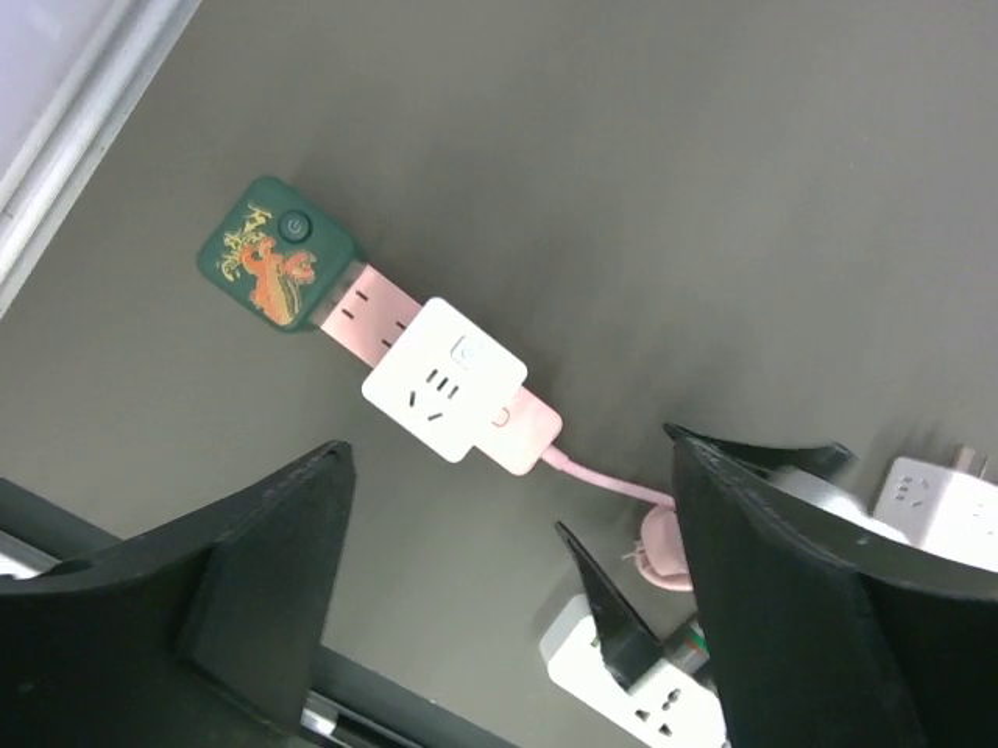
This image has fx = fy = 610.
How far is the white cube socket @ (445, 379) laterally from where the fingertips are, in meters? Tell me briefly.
Just about 0.031 m to the left.
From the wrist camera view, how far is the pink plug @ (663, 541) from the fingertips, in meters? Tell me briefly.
About 0.234 m from the pink plug @ (663, 541).
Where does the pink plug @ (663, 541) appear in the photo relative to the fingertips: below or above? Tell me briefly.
The pink plug @ (663, 541) appears below the fingertips in the photo.
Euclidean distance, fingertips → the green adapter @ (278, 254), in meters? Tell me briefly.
Estimated at 0.181 m.
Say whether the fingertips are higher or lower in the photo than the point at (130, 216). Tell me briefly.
In the photo, the fingertips appear lower than the point at (130, 216).
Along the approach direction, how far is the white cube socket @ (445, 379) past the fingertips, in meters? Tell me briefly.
About 0.104 m along the axis.
